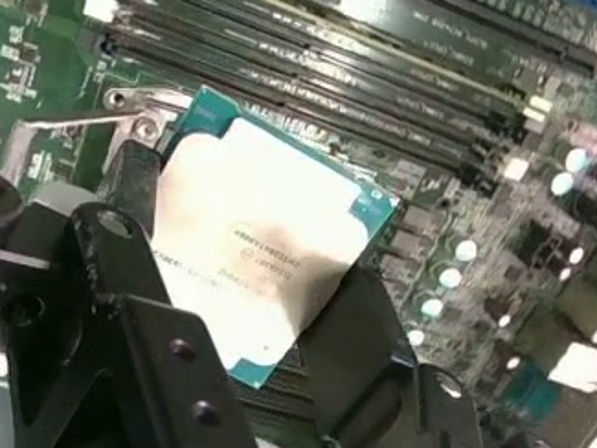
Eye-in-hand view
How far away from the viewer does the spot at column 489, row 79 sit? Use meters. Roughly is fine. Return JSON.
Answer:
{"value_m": 0.27}
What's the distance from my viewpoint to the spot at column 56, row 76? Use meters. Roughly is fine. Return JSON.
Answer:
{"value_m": 0.24}
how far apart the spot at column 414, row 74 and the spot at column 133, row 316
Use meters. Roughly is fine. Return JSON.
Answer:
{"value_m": 0.20}
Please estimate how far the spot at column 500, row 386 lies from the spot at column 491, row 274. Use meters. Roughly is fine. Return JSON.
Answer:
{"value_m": 0.06}
